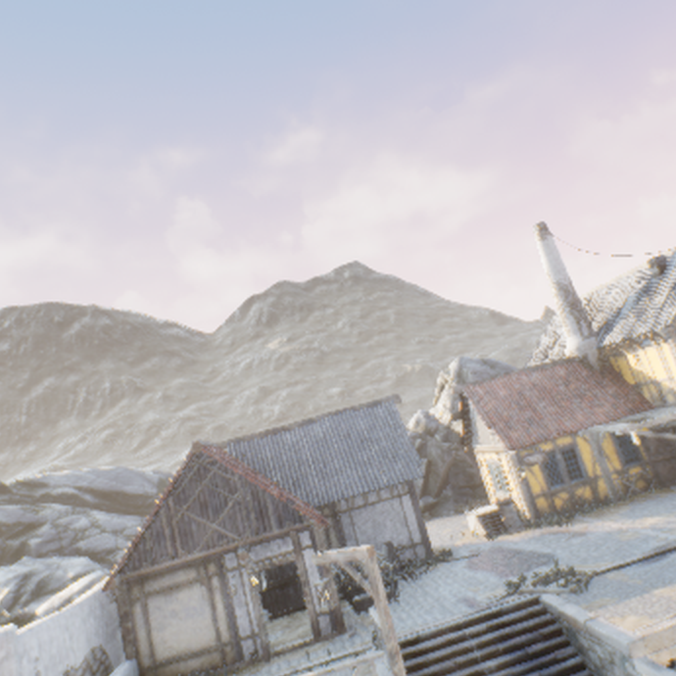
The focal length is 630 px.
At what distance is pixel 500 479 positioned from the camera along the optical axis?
27.5 m

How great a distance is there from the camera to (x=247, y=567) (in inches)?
706

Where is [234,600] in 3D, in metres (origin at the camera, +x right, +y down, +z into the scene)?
(-2.92, 7.17, 18.45)

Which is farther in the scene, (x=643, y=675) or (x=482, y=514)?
(x=482, y=514)

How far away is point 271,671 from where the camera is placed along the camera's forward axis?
17273mm

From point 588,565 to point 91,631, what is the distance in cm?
1354

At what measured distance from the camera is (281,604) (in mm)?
22380

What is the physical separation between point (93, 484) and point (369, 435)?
19.9 meters

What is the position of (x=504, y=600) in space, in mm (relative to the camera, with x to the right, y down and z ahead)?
(4349, 6772, 17655)

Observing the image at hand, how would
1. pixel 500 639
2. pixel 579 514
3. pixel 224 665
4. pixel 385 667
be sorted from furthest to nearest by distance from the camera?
pixel 579 514, pixel 224 665, pixel 500 639, pixel 385 667

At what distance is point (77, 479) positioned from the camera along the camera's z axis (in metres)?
37.5

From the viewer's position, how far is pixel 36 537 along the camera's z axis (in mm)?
31935

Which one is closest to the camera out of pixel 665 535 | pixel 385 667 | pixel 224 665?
pixel 385 667

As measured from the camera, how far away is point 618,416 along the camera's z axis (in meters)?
26.3

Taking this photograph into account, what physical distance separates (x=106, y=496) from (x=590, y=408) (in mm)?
26601

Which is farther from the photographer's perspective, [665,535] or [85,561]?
[85,561]

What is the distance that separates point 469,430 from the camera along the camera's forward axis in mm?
29509

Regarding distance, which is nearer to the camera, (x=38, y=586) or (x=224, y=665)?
(x=224, y=665)

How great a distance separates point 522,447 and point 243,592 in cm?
1275

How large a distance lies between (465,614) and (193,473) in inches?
324

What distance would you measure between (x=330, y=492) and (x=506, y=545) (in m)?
6.52

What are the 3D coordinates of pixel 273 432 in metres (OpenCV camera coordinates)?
(-2.66, 3.67, 26.04)

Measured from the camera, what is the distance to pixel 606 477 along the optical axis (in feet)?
84.7
